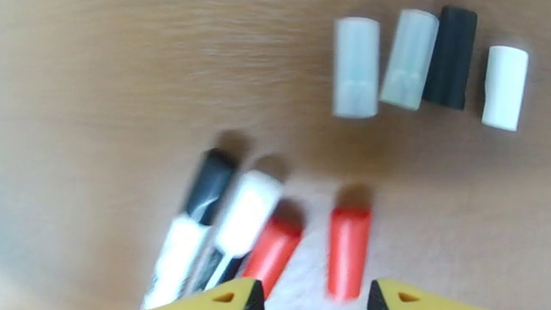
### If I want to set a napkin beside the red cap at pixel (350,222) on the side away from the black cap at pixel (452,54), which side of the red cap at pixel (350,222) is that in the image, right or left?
Left.

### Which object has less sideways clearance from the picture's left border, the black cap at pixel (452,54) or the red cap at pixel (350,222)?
The red cap.

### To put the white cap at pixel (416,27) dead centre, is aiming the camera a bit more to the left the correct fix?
No.

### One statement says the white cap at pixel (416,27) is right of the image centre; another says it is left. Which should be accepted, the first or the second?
The first.

